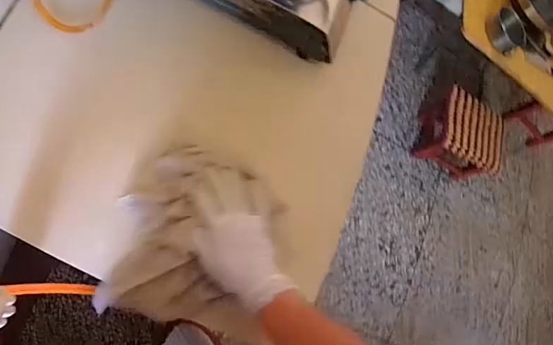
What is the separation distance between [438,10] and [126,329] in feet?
6.23

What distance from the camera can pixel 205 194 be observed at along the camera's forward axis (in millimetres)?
573

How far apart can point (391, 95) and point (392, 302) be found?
77.2cm

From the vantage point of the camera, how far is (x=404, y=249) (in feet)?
5.16

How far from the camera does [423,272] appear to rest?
1.57 metres

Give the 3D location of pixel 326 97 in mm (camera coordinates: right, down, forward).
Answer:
(80, -111, 665)

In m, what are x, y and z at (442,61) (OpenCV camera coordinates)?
(0.789, -0.474, 1.858)

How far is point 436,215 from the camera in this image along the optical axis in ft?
5.41

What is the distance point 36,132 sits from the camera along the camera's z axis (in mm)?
510

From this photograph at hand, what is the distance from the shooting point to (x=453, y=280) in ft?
5.31

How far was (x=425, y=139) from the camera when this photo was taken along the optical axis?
1707mm

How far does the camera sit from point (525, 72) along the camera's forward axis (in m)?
1.33

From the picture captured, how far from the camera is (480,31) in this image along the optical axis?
1.30 meters

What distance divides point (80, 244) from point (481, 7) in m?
1.41

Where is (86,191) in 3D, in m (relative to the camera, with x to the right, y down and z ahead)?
(-0.243, 0.025, 0.525)
